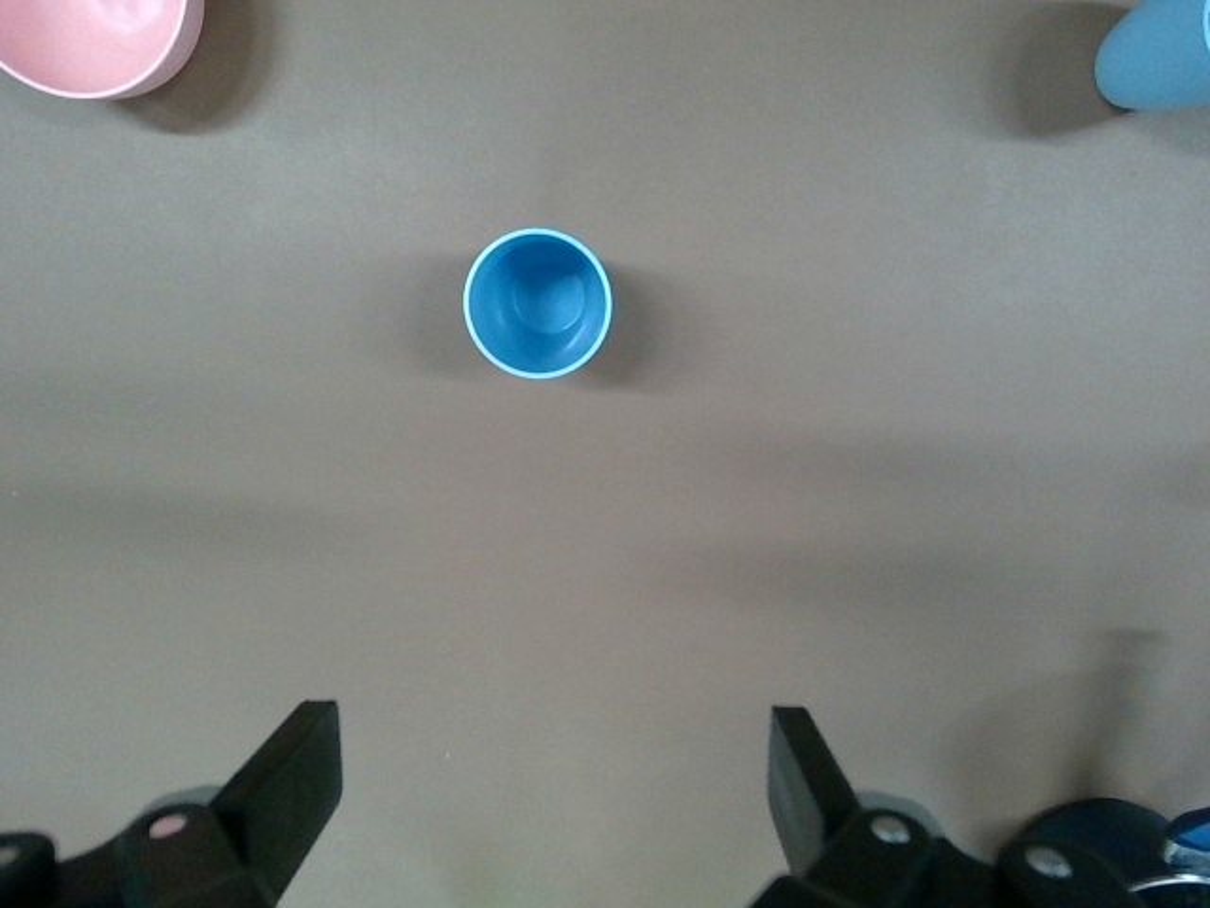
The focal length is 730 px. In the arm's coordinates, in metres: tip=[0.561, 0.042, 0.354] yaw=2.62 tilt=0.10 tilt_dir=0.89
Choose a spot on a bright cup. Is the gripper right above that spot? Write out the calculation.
Bright cup: pixel (535, 297)
Going straight down, the gripper lands at: (597, 430)
Gap right in the picture: about -0.039 m
Gap up in the picture: about 0.092 m
Picture right, in the arm's axes = (cos(yaw), sin(yaw)) = (cos(2.62), sin(2.62)) = (-0.867, 0.498)
Picture up, in the arm's axes = (-sin(yaw), cos(yaw)) = (-0.498, -0.867)
Move = gap right * picture right + gap up * picture up = -0.039 * (-0.867, 0.498) + 0.092 * (-0.498, -0.867) = (-0.012, -0.099) m
Goal = tip + move = (0.561, 0.042) + (-0.012, -0.099) = (0.549, -0.057) m
Length of the move = sqrt((-0.012)^2 + (-0.099)^2) = 0.100 m
Lined up (within 0.02 m)? 0.100 >= 0.02, so no
